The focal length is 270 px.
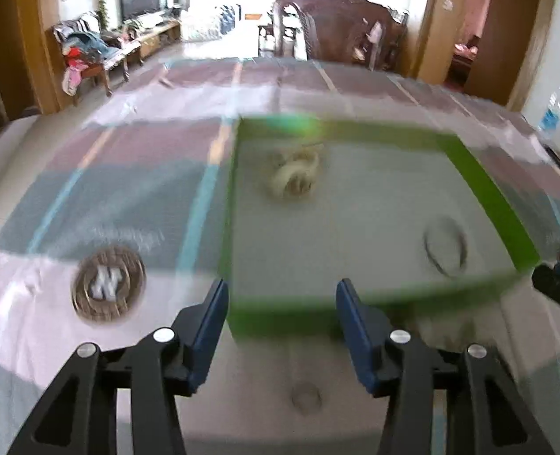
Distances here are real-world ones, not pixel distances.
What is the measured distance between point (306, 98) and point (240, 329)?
1.423ft

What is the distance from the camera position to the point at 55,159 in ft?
1.051

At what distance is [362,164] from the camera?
0.319 metres

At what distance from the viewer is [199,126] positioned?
380 millimetres

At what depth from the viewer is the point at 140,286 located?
0.213 metres

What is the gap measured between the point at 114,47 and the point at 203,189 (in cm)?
315.8

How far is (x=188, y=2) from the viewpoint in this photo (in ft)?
12.463

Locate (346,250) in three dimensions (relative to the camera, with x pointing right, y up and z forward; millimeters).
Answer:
(63, -22, 250)

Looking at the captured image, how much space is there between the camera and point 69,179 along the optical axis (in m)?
0.294

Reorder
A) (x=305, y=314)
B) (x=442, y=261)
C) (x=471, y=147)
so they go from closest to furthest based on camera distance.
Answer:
(x=305, y=314) < (x=442, y=261) < (x=471, y=147)

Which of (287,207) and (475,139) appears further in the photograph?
(475,139)

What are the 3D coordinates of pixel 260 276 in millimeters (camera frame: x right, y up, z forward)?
(-17, -41, 227)

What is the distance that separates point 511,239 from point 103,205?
450 mm

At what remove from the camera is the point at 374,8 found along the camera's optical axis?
70.2 cm

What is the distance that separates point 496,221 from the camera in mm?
226

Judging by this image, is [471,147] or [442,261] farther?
[471,147]

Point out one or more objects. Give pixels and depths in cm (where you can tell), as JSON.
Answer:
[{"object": "small ring", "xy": [306, 395]}, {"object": "thin metal bangle", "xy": [446, 246]}, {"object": "cream watch", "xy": [294, 178], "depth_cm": 27.3}, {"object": "green box", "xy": [489, 195], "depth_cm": 23.6}]

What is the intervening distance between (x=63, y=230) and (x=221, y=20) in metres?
4.841
